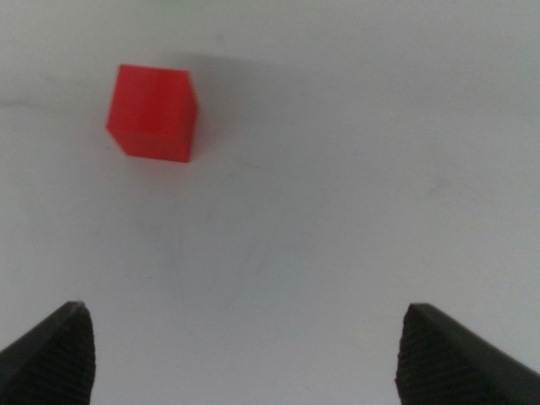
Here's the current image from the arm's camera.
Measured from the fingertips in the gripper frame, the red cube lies 51 millimeters to the left, 12 millimeters up and 240 millimeters forward.
